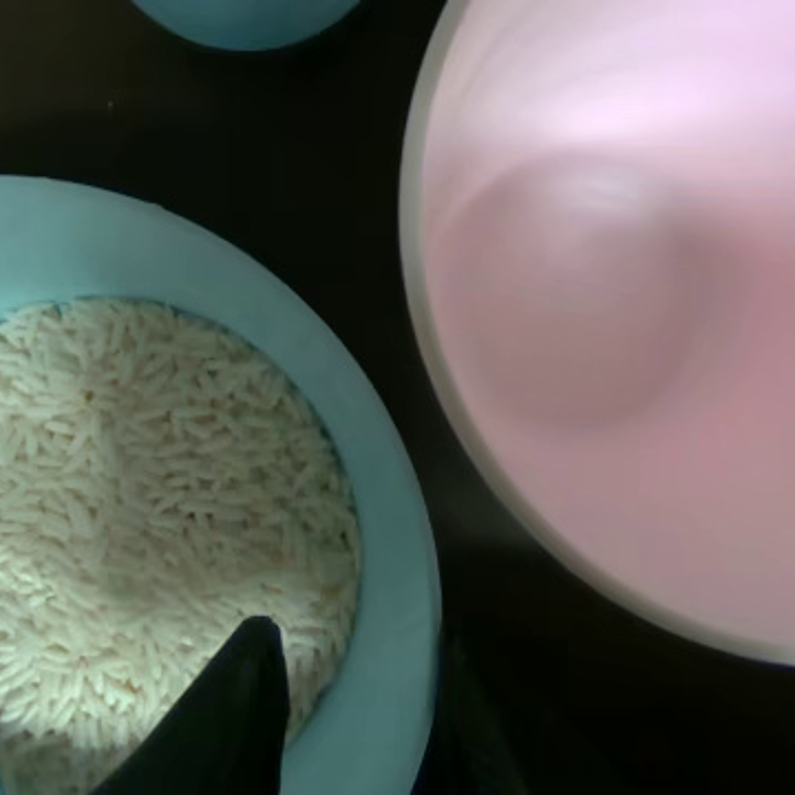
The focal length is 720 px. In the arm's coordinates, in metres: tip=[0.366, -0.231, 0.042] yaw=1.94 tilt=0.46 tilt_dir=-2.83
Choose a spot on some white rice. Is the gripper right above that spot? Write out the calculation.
White rice: at (107, 511)
Spot straight below the gripper: (351, 618)
Error right in the image ≈ -0.038 m
Error up in the image ≈ 0.016 m
Image right, in the arm's axes = (cos(yaw), sin(yaw)) = (cos(1.94), sin(1.94)) = (-0.361, 0.933)
Image up, in the arm's axes = (-sin(yaw), cos(yaw)) = (-0.933, -0.361)
Move = error right × image right + error up × image up = -0.038 × (-0.361, 0.933) + 0.016 × (-0.933, -0.361) = (-0.001, -0.041) m
New position = tip + move = (0.366, -0.231) + (-0.001, -0.041) = (0.365, -0.272) m
Length of the move = √((-0.001)² + (-0.041)²) = 0.041 m
Lined up (within 0.02 m)? 0.041 ≥ 0.02, so no
